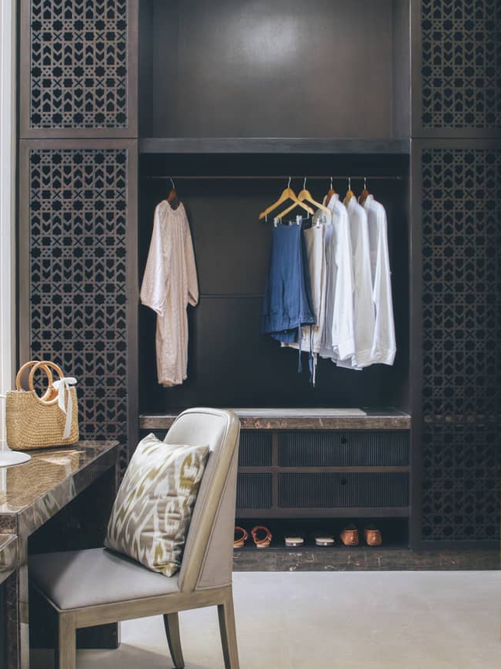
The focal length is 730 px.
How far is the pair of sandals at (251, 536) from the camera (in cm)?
356.4
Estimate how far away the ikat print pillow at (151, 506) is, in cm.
191.6
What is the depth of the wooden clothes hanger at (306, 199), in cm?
392.6
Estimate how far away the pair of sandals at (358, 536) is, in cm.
352.3
